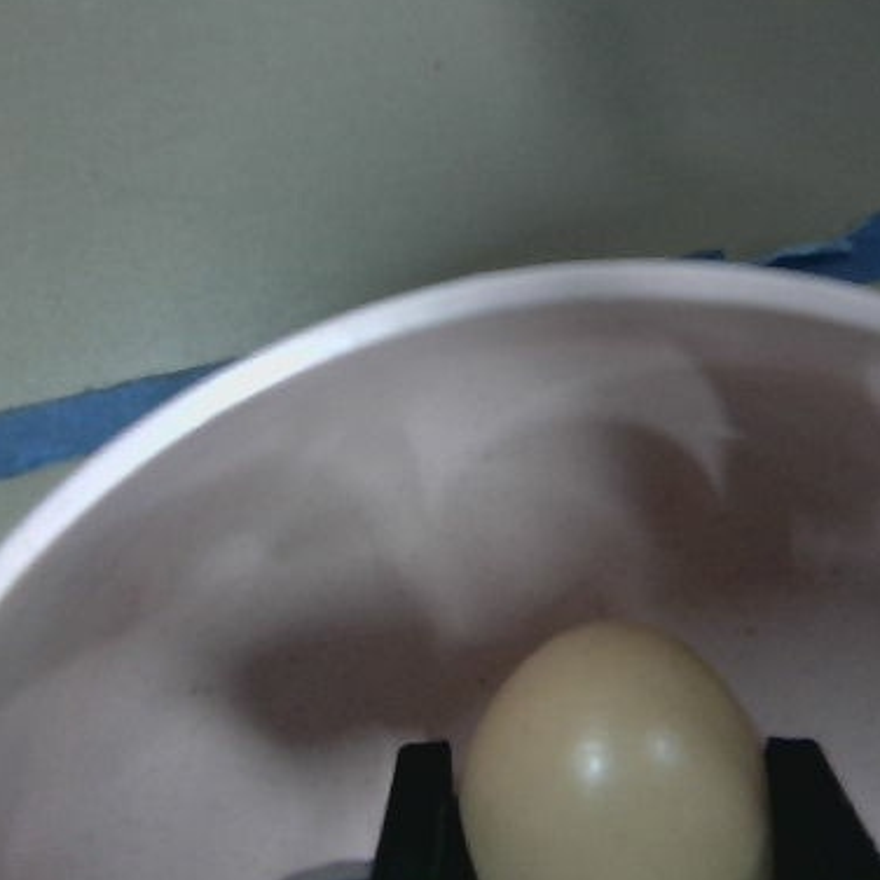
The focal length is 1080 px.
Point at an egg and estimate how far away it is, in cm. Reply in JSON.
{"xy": [612, 789], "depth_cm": 13.0}
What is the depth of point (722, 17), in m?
0.156
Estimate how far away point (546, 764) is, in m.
0.133
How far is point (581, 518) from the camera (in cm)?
15.5
